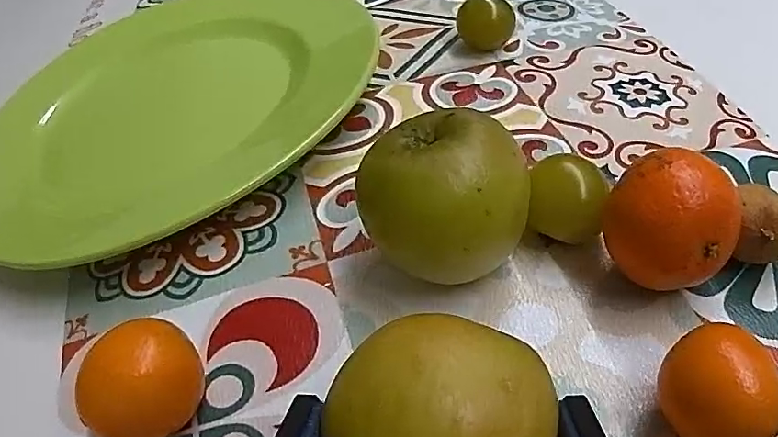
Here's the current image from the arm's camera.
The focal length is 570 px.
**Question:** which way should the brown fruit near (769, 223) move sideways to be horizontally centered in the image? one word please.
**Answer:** left

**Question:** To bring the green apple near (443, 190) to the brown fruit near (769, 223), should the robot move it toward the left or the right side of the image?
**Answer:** right

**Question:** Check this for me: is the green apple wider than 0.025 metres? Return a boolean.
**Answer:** true

